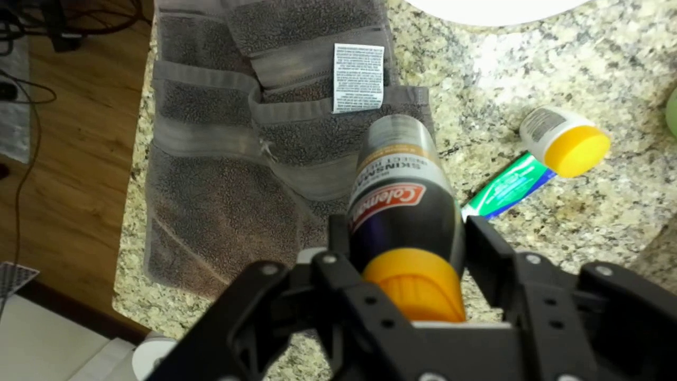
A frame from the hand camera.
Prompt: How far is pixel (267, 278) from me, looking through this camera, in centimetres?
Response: about 11.1 centimetres

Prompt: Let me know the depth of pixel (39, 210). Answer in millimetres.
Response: about 1616 millimetres

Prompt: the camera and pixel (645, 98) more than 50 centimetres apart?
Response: no

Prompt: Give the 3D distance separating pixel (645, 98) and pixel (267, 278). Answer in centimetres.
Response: about 37.6 centimetres

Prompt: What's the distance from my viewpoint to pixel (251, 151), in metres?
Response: about 0.418 metres

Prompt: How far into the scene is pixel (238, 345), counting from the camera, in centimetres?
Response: about 8.8 centimetres

